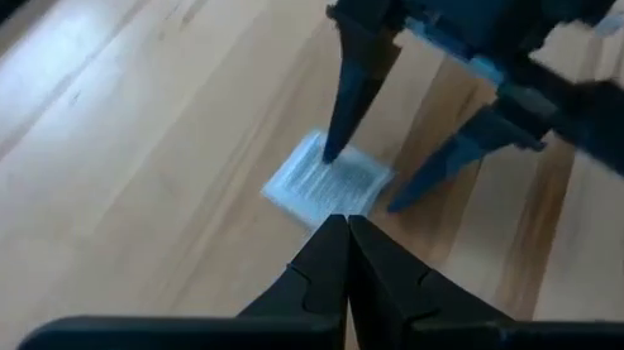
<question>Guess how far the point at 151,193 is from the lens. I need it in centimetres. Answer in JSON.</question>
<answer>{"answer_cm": 23.6}</answer>
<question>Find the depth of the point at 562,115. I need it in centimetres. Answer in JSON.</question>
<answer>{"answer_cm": 15.9}</answer>
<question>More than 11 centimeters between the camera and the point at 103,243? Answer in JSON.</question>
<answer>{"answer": true}</answer>
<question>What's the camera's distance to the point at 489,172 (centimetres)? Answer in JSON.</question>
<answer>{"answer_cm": 22.3}</answer>
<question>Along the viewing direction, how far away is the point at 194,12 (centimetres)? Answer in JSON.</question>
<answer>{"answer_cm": 30.2}</answer>
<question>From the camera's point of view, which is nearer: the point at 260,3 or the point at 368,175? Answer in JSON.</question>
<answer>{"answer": "point at 368,175"}</answer>
